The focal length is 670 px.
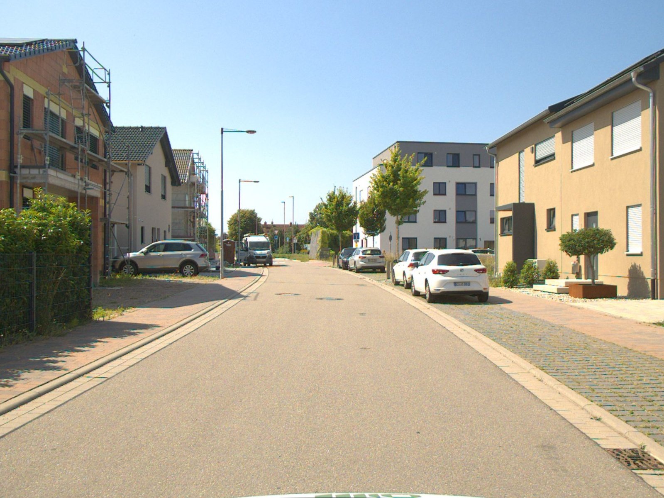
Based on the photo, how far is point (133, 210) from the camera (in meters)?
32.9

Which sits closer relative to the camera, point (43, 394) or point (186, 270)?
point (43, 394)

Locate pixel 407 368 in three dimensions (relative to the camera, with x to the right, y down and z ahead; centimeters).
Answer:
(98, 147, 863)

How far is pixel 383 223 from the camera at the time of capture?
71127mm

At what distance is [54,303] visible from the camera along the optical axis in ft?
36.7

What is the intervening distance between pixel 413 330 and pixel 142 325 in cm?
505

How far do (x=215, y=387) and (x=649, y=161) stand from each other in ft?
51.6

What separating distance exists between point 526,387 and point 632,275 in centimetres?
1379

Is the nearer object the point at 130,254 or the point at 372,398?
the point at 372,398

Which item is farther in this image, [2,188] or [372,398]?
[2,188]

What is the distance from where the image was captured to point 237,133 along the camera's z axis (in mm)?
30123

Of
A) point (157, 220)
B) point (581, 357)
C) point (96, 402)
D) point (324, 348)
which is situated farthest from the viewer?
point (157, 220)

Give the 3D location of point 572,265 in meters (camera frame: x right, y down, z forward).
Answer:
(8.68, 0.58, 24.25)

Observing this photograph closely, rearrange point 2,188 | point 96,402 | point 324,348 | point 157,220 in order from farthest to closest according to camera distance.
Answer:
point 157,220 > point 2,188 > point 324,348 > point 96,402

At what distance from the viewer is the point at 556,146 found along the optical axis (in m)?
25.7

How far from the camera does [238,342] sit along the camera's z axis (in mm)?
10614

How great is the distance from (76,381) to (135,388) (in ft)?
2.59

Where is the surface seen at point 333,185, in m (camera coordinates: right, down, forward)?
(0.13, -4.91, 54.63)

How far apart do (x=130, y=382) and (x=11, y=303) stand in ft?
11.5

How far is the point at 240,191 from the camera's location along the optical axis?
5261 centimetres

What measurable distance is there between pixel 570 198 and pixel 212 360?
1768cm

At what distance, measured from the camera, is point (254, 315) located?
587 inches

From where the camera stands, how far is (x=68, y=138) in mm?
22692
